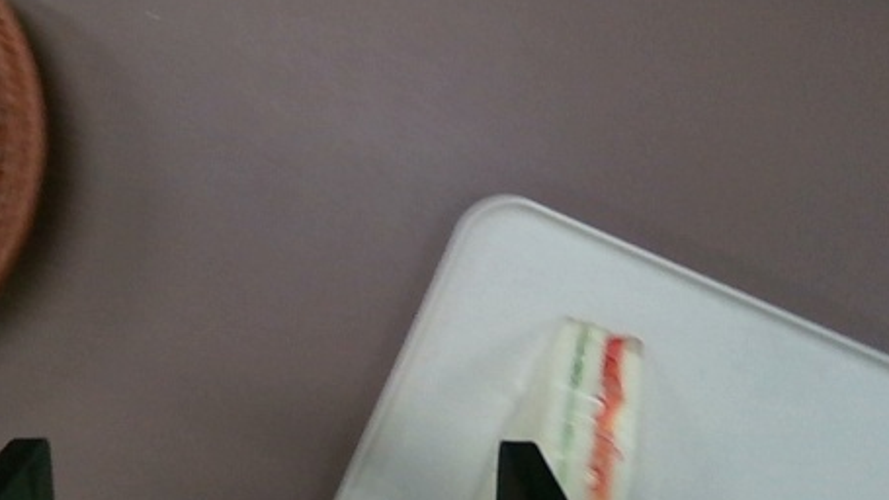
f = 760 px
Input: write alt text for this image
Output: A wrist camera view of a sandwich-like item with green and red layers on a white tray, with a brown woven rim at the left.
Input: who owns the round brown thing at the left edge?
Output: I can't tell who owns it from the photo.
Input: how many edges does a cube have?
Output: 12 edges
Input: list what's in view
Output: white tray, sandwich-like item, brown woven round edge, dark gripper tips, grey-brown surface
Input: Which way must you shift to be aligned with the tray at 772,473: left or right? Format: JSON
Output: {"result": "right"}
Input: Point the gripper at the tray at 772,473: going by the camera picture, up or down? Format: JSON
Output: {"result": "down"}
